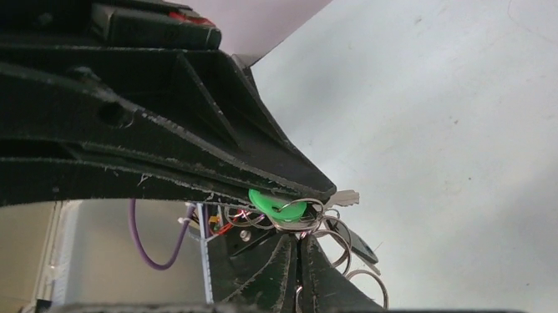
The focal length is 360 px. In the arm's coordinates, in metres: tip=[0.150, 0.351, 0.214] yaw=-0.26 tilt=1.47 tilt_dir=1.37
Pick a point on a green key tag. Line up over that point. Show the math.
Green key tag: pixel (268, 204)
Where the gripper would land: (300, 241)
Error right in the image ≈ 0.003 m
Error up in the image ≈ 0.003 m
Image right, in the arm's axes = (cos(yaw), sin(yaw)) = (cos(-0.26), sin(-0.26)) = (0.966, -0.257)
Image up, in the arm's axes = (-sin(yaw), cos(yaw)) = (0.257, 0.966)
Move = error right × image right + error up × image up = 0.003 × (0.966, -0.257) + 0.003 × (0.257, 0.966) = (0.004, 0.002) m
New position = tip + move = (0.150, 0.351) + (0.004, 0.002) = (0.154, 0.353) m
Length of the move = √(0.004² + 0.002²) = 0.004 m
Lined up already (within 0.02 m)? 0.004 < 0.02, so yes
